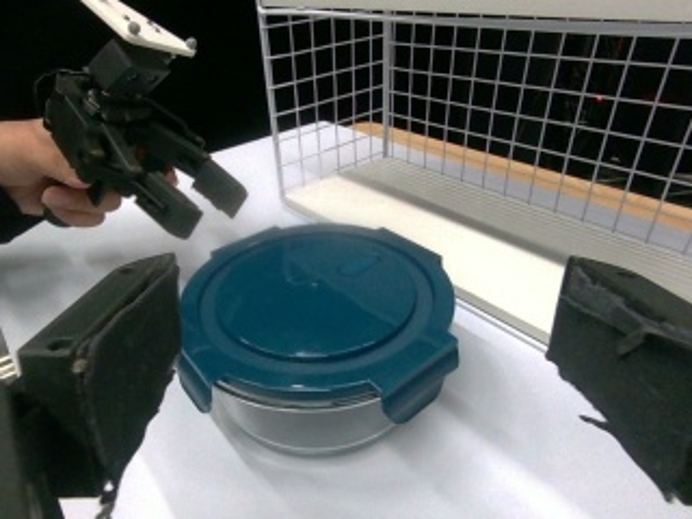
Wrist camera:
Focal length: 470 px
The spot at [660, 459] appears at a camera distance of 0.07 m.
The spot at [124, 277] appears at a camera distance of 0.08 m.
The spot at [163, 277] appears at a camera distance of 0.08 m.
